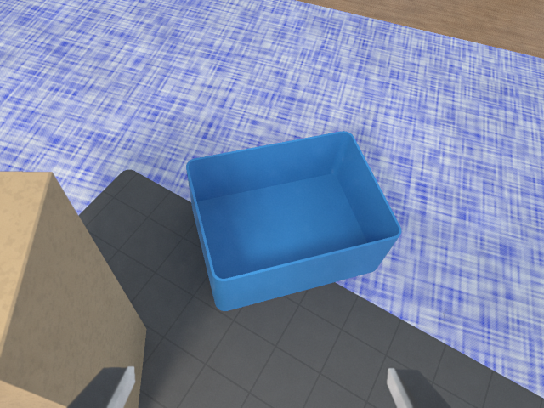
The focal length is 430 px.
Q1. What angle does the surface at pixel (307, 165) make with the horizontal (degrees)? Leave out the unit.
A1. 90

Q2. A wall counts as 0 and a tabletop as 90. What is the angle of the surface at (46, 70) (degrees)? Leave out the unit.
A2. 90

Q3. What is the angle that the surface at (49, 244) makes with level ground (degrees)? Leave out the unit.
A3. 90

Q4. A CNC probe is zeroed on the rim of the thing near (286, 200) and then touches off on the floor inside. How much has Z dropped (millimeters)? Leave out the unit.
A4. 66

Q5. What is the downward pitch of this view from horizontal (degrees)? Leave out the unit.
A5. 57

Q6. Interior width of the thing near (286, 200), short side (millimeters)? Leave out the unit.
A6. 114

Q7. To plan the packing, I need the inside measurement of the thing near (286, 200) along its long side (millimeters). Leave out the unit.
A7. 153

